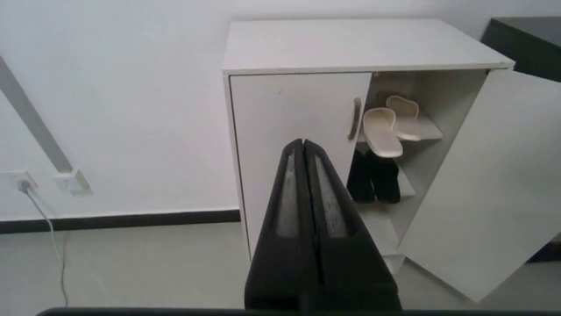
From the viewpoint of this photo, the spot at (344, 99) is 20.4 in away.
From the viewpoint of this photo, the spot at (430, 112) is 29.2 in away.
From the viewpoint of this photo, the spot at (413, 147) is 32.8 in away.
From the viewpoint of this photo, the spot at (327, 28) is 24.6 in away.
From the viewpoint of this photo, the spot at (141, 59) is 28.0 in away.
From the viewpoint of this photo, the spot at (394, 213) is 38.0 in away.
